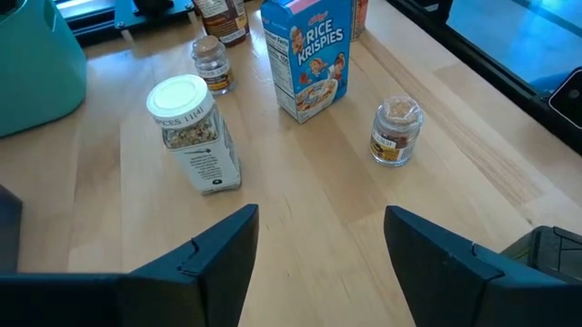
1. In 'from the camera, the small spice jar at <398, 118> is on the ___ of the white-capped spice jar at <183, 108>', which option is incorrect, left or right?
left
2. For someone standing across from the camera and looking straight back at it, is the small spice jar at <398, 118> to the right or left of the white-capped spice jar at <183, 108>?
left
